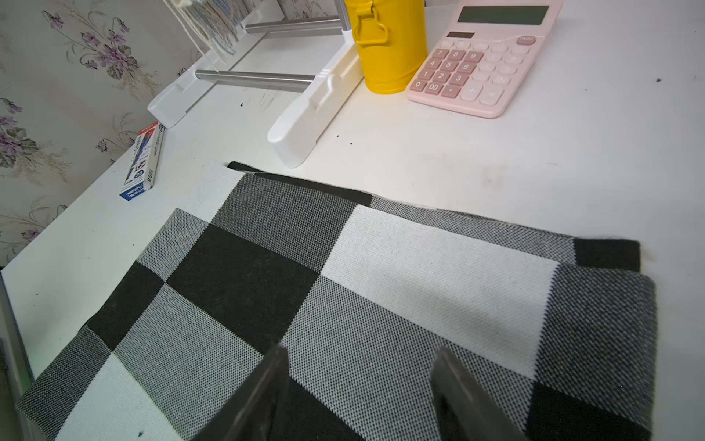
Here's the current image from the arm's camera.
Does the right half of the photo contain less or more of the pink calculator than the left half?
More
To tow the pink calculator closer to the centre of the photo, which side of it should the rope be tied to, left or right?
Left
